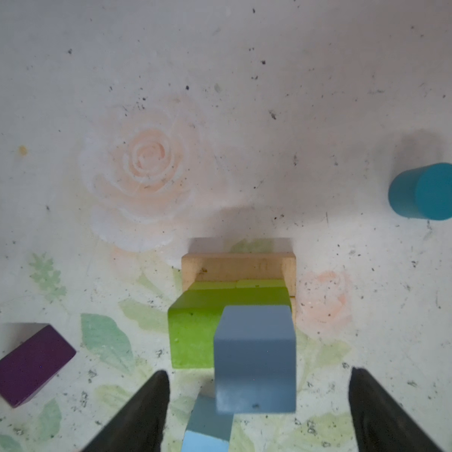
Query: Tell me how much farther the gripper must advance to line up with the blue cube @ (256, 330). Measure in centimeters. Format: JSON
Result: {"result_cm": 1.0}
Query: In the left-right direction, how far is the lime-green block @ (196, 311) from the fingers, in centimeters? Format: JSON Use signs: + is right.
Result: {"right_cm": -2.9}
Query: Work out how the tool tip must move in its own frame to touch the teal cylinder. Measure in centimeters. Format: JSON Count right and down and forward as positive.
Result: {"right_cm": 9.5, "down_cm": -4.7, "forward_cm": 7.4}
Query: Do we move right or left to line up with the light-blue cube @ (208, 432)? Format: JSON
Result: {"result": "left"}
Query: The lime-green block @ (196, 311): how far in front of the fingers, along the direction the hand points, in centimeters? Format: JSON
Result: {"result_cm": 3.3}
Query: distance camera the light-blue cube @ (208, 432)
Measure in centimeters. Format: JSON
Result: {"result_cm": 16.7}
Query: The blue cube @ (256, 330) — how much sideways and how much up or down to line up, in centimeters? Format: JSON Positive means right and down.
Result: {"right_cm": 0.0, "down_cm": -1.5}
